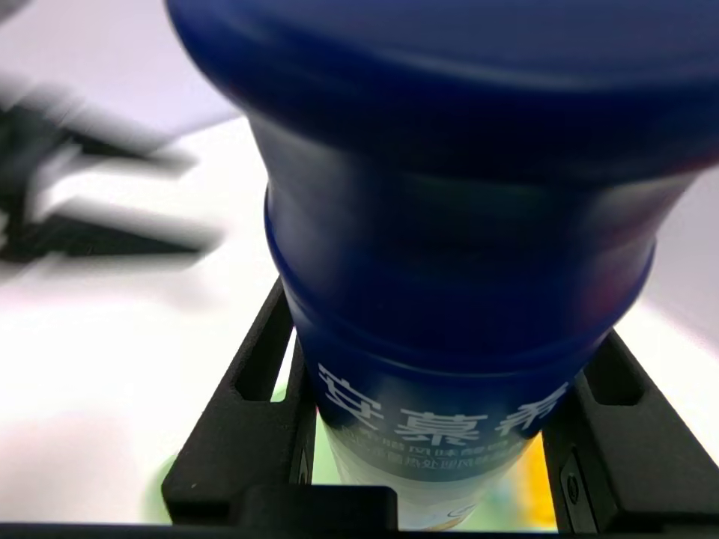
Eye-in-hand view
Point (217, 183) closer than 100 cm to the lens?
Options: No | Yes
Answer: Yes
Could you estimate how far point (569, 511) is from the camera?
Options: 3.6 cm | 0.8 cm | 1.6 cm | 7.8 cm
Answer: 7.8 cm
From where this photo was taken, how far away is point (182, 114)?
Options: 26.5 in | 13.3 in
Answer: 26.5 in
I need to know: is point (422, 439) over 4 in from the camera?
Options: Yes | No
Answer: No
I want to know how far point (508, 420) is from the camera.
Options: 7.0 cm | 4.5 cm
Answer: 7.0 cm
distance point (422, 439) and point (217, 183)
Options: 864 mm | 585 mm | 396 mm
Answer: 585 mm
